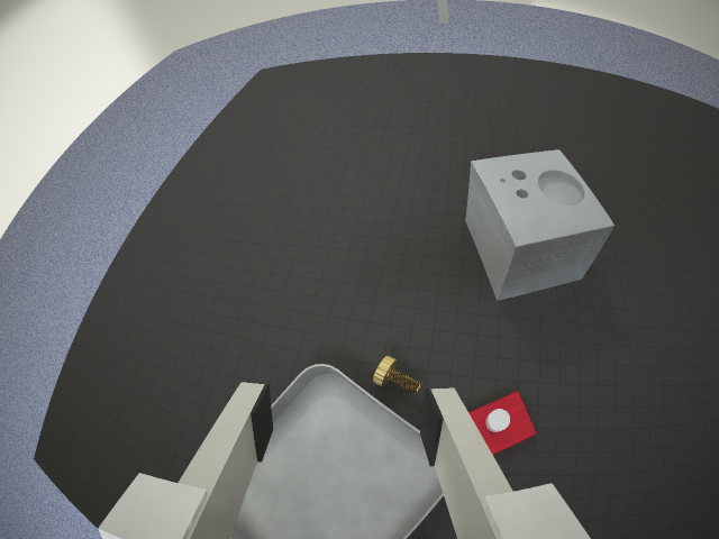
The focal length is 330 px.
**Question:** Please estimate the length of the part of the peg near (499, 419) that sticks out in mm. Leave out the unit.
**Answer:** 10

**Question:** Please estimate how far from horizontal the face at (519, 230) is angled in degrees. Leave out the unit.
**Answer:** 0

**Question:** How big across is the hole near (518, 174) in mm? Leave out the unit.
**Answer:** 13

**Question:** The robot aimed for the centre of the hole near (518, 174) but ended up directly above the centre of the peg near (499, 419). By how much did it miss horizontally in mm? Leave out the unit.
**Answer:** 182

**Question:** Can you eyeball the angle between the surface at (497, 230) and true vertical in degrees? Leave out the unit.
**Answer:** 0

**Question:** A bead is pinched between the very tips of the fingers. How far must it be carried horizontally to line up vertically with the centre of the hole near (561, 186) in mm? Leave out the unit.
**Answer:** 231

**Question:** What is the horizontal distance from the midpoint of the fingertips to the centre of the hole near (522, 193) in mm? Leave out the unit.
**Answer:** 201

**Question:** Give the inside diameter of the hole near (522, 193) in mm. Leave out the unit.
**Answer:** 10

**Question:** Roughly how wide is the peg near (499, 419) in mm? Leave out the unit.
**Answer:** 16

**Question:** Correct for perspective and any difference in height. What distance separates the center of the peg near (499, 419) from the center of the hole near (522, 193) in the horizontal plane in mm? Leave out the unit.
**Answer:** 159

